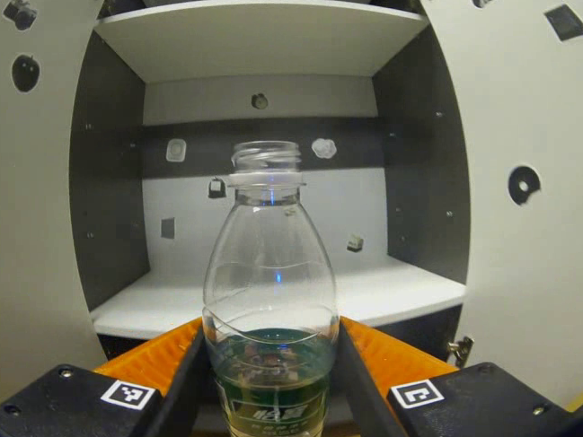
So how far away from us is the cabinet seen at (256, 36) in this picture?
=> 36.4 cm.
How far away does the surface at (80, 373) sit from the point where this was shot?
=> Maybe 6.4 cm.
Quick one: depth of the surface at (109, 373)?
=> It's roughly 7.8 cm from the lens.
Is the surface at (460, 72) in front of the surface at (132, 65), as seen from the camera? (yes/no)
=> Yes.
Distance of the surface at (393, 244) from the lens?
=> The camera is 56.0 cm from the surface at (393, 244).
